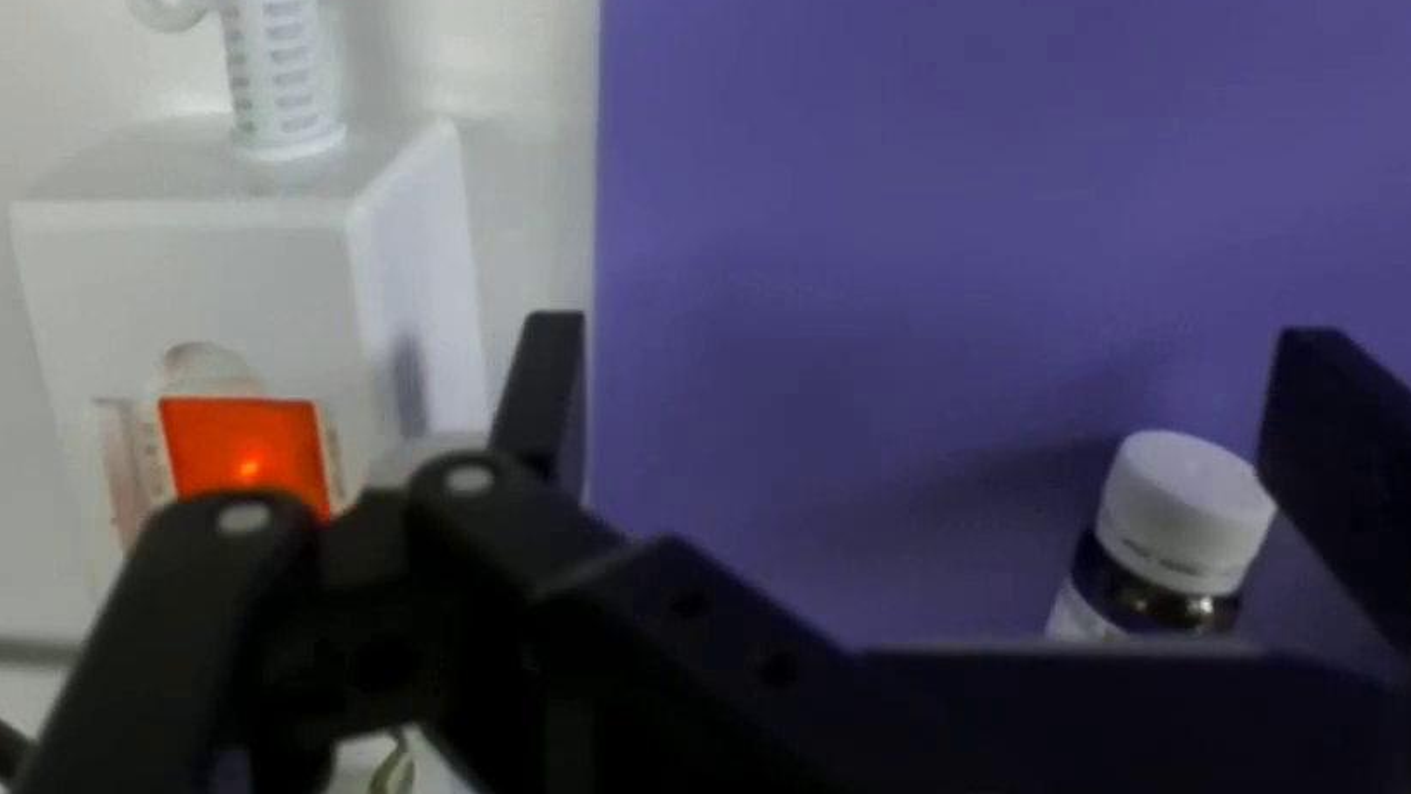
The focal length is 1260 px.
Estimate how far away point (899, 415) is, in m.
0.20
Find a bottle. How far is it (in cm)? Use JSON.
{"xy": [1182, 518], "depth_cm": 17.6}
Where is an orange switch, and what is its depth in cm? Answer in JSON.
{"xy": [240, 441], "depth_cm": 16.7}
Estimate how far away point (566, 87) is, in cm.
18.4
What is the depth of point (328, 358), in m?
0.16
